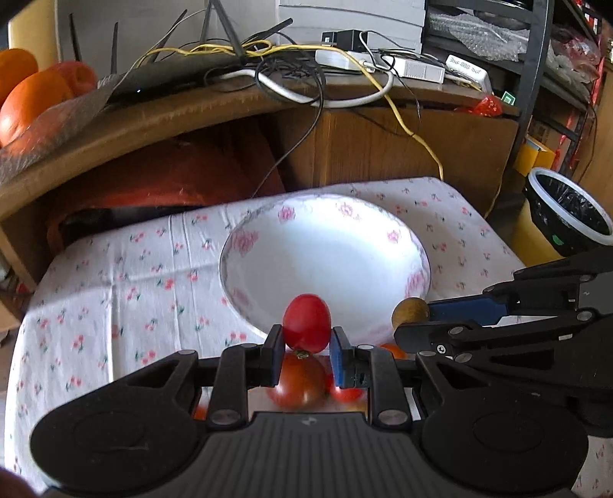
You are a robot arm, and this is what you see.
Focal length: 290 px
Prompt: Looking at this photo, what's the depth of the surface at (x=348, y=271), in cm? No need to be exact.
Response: Roughly 27 centimeters

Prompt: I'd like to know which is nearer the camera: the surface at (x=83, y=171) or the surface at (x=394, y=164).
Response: The surface at (x=83, y=171)

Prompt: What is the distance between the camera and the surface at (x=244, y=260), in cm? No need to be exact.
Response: Roughly 26 centimeters

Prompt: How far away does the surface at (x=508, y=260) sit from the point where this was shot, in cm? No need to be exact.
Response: Roughly 28 centimeters

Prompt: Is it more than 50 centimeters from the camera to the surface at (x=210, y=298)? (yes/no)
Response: No

